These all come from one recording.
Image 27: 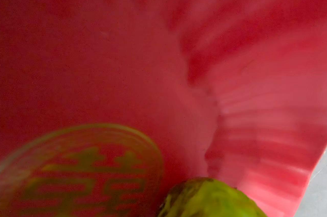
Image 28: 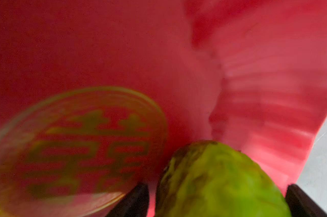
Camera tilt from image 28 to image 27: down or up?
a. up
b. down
a
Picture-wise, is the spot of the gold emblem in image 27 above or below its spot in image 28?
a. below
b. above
a
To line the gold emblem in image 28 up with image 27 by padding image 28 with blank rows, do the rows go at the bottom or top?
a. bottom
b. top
b
